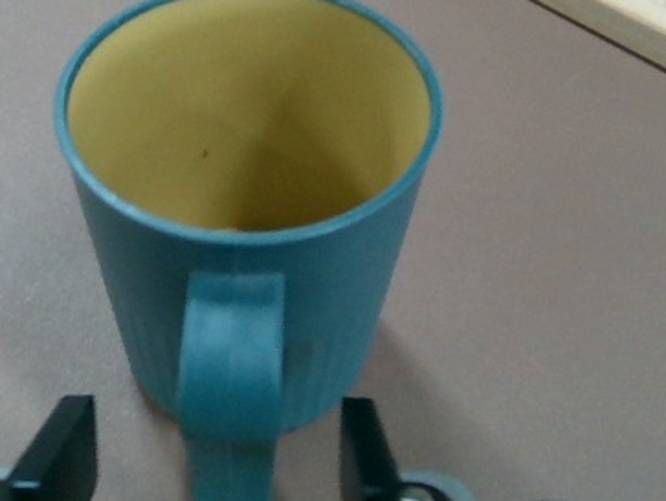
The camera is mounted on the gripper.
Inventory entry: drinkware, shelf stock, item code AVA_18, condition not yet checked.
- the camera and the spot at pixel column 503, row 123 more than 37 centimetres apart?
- No
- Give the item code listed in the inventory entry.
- AVA_18
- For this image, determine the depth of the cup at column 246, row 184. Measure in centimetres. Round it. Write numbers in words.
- Twenty-two centimetres
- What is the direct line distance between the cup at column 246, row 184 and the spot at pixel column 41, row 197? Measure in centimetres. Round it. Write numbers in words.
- Eight centimetres
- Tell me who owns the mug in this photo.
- The photo doesn't show who owns the mug, so I can't tell.
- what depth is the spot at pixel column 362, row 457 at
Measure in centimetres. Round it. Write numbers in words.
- Thirteen centimetres
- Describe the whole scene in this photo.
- A blue mug with a yellow inside stands on a plain greyish surface, with its handle pointing toward the camera. Two dark gripper fingers show at the bottom edge, on either side of the handle. A pale beige edge of something is visible in the top right corner.
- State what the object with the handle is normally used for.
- It is normally used for holding and drinking beverages.
